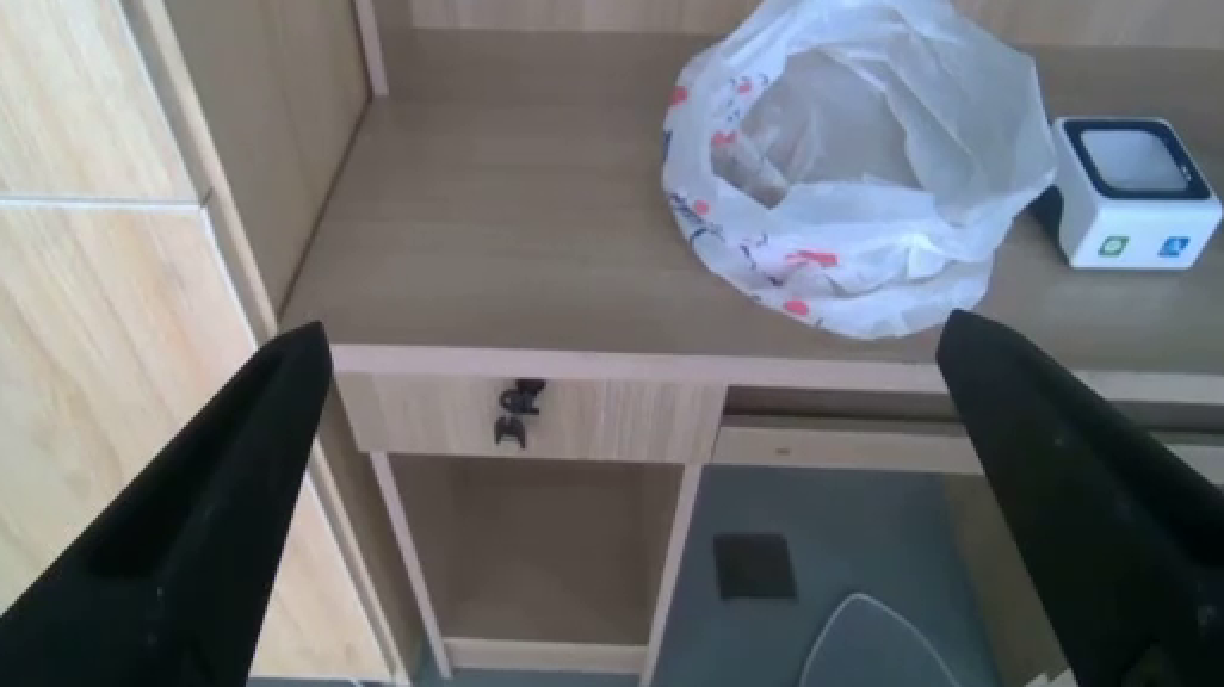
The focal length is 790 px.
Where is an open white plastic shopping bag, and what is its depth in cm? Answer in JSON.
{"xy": [860, 137], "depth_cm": 67.4}
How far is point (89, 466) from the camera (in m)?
0.64
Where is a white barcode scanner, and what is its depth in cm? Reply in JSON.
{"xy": [1136, 189], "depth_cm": 57.3}
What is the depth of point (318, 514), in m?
0.69
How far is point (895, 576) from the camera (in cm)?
114.1
